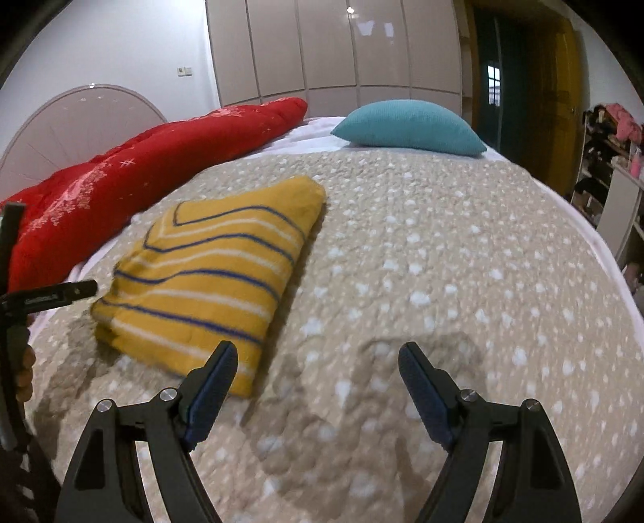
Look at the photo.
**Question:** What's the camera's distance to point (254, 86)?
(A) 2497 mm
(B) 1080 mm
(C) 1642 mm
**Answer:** C

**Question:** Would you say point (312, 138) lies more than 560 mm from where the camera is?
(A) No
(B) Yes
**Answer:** B

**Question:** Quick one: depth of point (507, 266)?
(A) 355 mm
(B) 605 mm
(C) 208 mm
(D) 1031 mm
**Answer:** C

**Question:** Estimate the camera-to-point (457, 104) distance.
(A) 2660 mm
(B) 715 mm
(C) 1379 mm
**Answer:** C

